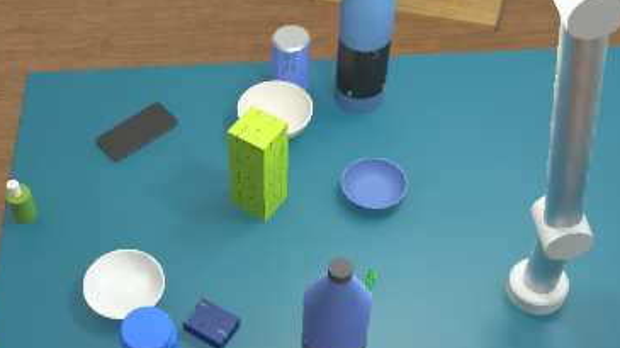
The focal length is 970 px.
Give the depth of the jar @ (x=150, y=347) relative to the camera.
1.36 m
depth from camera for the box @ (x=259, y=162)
1.53 m
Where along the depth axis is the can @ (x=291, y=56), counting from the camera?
1.74 m
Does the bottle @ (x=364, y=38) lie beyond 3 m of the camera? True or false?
false
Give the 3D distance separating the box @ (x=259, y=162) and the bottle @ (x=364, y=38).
0.29 m
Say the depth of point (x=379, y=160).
1.70 m
